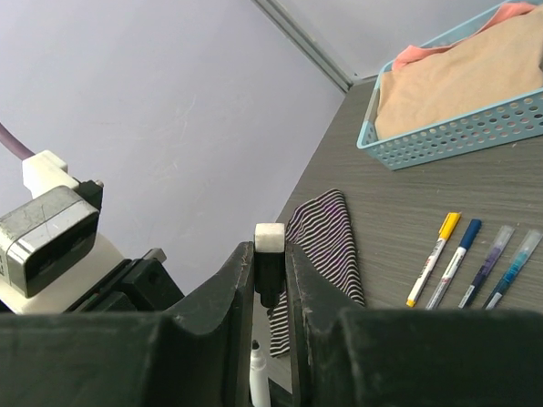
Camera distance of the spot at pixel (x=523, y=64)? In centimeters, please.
43.6 cm
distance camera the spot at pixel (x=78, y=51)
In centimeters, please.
67.4 cm
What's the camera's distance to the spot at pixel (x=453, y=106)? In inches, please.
19.8 in
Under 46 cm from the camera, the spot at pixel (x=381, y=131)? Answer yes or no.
no
